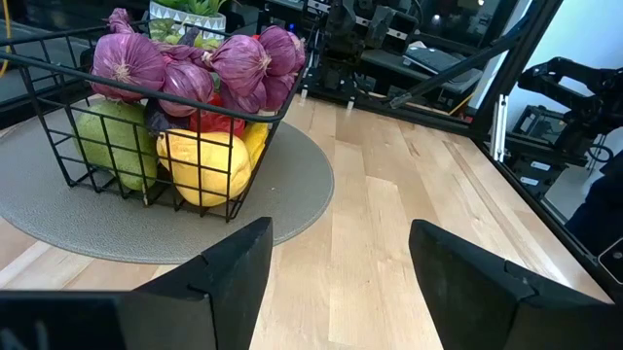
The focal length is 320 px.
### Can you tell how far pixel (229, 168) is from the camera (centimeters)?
28.1

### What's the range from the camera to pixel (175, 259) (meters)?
0.269

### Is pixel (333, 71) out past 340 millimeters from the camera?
Yes

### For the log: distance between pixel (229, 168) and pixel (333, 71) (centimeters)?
49.6

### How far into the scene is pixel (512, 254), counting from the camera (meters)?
0.393

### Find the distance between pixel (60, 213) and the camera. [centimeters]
28.0

